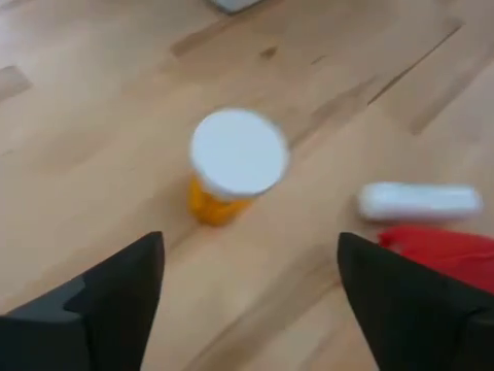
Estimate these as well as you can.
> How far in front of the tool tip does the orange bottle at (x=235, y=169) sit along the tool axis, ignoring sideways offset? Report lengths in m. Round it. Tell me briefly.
Approximately 0.05 metres.
